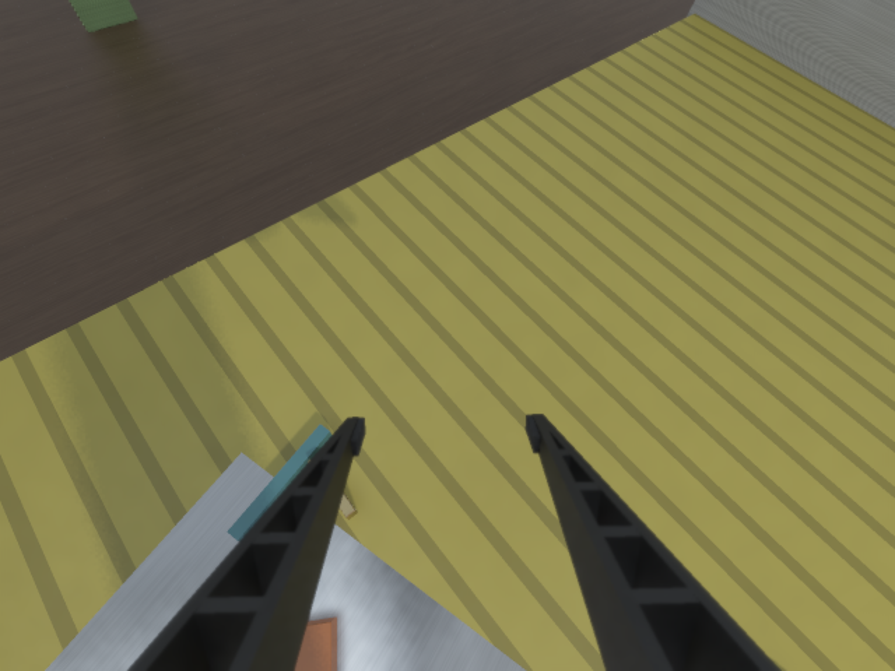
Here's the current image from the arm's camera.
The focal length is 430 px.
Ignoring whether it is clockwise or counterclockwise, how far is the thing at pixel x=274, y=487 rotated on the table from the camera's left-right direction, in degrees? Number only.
56
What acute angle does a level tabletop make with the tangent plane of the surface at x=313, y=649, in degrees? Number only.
0
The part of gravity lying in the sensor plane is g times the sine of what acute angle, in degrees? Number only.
28
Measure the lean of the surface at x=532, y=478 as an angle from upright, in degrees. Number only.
90
